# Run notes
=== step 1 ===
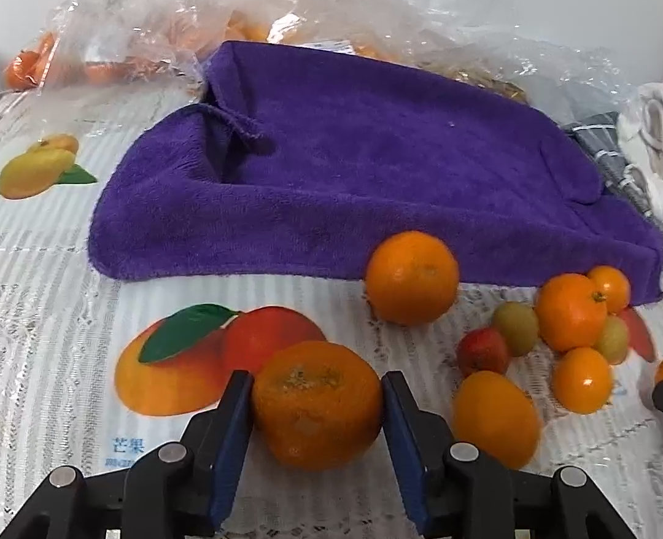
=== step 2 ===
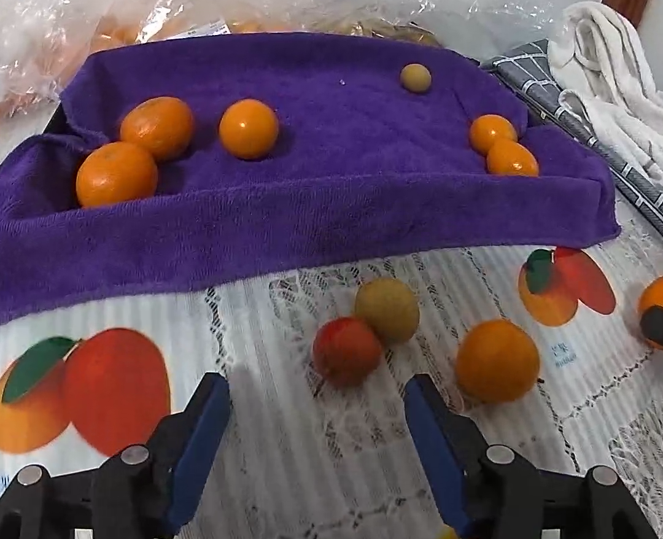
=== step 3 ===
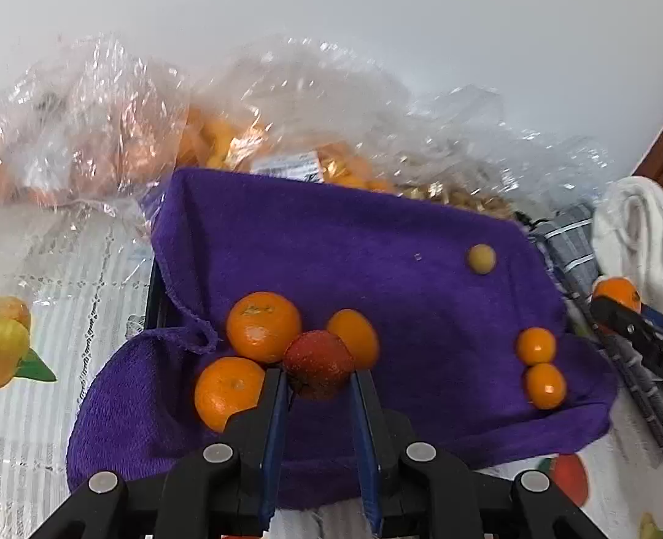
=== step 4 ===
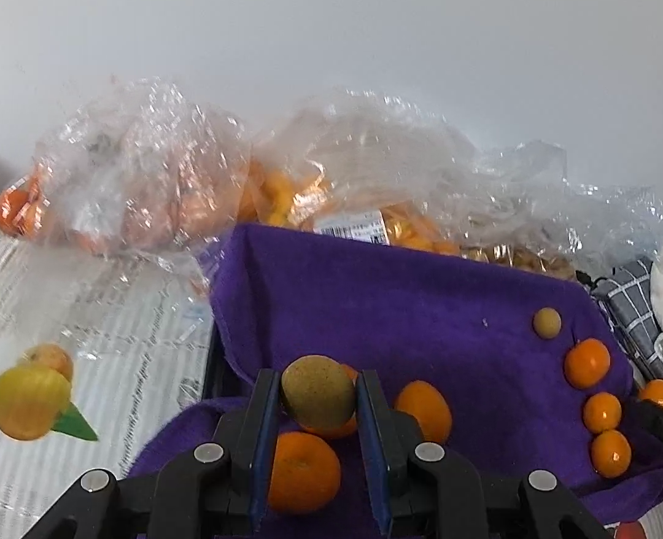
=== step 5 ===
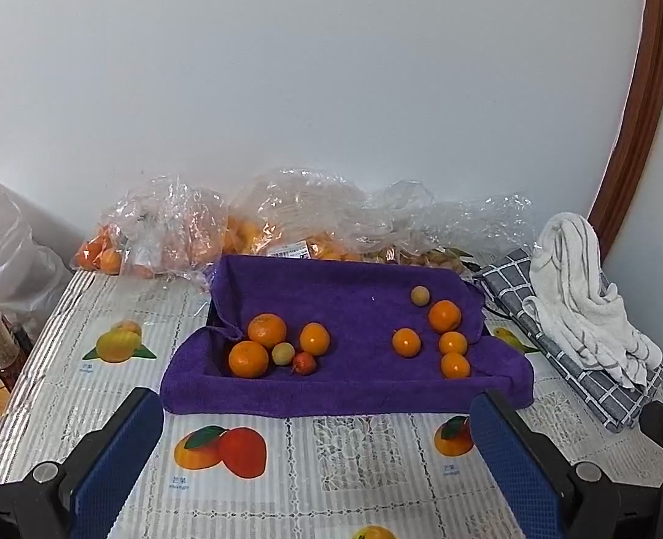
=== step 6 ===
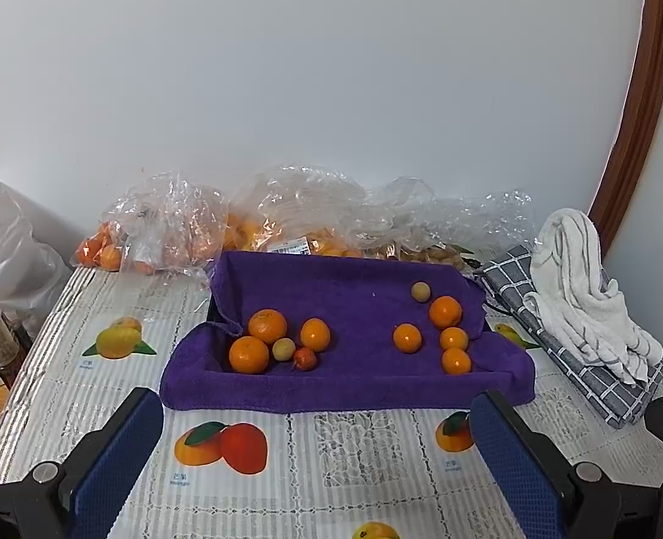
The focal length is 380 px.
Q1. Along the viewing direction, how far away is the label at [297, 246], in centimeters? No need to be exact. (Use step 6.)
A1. 53 cm

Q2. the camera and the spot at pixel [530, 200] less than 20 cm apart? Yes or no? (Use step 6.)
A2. No

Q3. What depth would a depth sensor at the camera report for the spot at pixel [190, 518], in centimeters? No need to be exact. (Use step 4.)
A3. 5 cm

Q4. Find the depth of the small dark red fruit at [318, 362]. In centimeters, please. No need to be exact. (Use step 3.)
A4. 12 cm

